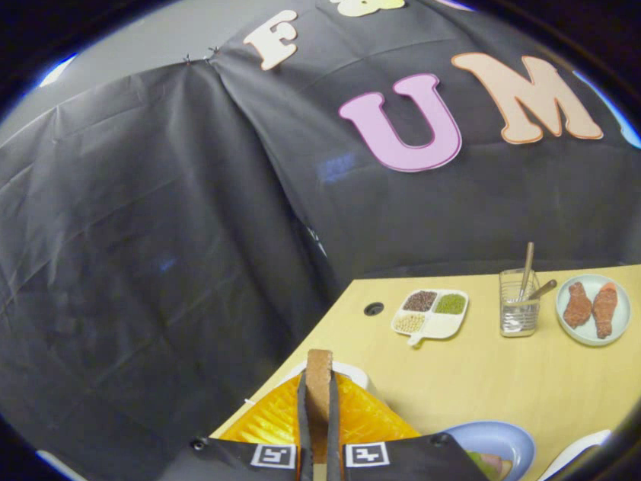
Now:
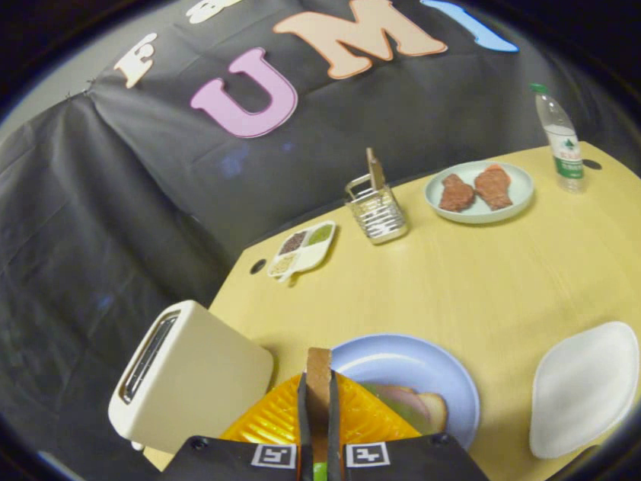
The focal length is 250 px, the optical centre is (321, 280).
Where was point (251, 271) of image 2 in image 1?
[365, 311]
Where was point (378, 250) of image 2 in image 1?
[504, 342]
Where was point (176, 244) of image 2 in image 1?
[286, 253]
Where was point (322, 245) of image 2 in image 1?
[454, 319]
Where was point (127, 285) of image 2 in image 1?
[224, 284]
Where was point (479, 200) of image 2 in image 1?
[592, 319]
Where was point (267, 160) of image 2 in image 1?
[412, 201]
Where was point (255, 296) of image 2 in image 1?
[372, 344]
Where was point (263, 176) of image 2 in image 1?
[402, 215]
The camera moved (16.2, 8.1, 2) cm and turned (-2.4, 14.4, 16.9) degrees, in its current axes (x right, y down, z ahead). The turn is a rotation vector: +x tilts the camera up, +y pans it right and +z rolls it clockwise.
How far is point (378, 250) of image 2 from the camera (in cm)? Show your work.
In image 1: (504, 342)
Lens distortion: too large to triangulate
Estimated depth ≈ 41.3 cm
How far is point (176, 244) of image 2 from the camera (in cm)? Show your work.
In image 1: (286, 253)
Lens distortion: too large to triangulate
Estimated depth ≈ 79.9 cm
